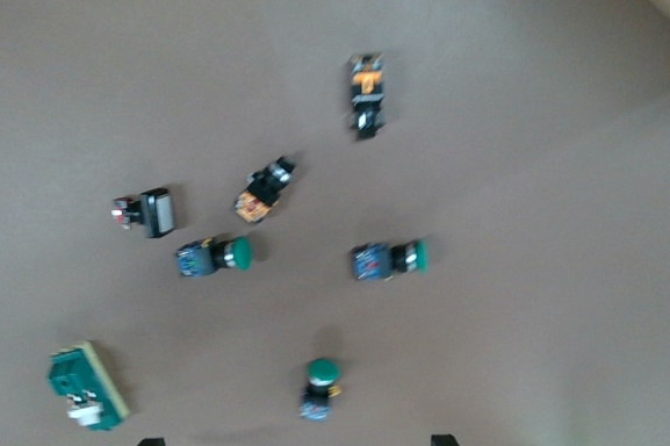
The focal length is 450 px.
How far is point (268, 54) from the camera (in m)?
0.444
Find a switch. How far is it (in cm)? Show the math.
Pixel: (87, 387)
Edge pixels: (63, 351), (108, 429)
Size in the image = √((108 - 63)² + (429 - 351)²) = 90 px
Actual size ≈ 12.1 cm
Depth = focal length · actual size / size in the image = 450 · 12.1 / 90 = 60.5 cm
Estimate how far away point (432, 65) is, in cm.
44.1
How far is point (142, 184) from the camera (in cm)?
50.0
